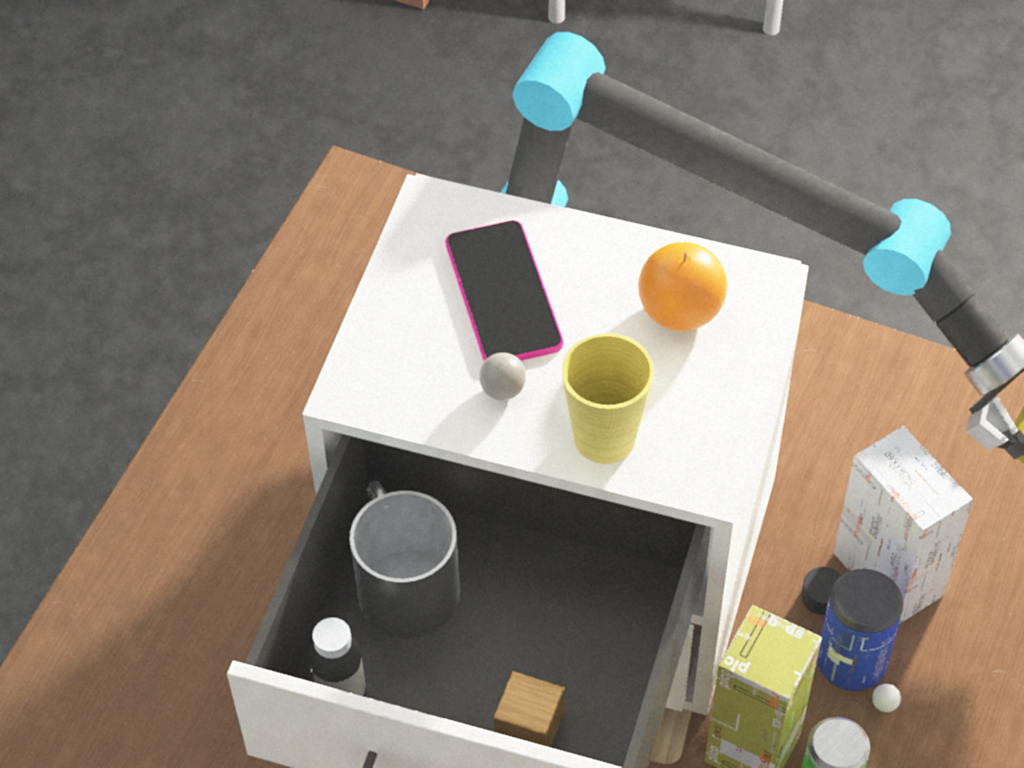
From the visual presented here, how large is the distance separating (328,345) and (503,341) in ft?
1.560

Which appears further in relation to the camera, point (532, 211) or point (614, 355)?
point (532, 211)

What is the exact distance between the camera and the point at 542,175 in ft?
6.689

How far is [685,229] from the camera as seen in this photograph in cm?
356.4

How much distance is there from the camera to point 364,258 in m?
2.345

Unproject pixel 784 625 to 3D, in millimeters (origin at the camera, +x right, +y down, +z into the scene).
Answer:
(235, 208, 1865)

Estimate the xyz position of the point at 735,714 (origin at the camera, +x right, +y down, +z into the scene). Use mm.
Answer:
(196, 289, 1895)

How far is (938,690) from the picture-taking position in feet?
6.684

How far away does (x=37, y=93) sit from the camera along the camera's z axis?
375.6 cm

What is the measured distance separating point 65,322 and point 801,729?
1.815m

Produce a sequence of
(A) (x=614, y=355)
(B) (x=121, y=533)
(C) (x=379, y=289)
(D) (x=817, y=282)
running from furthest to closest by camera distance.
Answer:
(D) (x=817, y=282), (B) (x=121, y=533), (C) (x=379, y=289), (A) (x=614, y=355)

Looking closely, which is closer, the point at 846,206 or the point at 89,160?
the point at 846,206

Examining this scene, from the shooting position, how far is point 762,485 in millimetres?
2008

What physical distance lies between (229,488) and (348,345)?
15.09 inches

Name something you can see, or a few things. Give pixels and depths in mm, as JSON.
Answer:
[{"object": "cube", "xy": [530, 710], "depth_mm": 1778}, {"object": "cylinder", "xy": [818, 589], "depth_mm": 2074}]

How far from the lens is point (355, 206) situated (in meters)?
2.387

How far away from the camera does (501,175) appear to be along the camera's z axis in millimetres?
3636

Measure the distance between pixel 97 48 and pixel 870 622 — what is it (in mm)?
2296
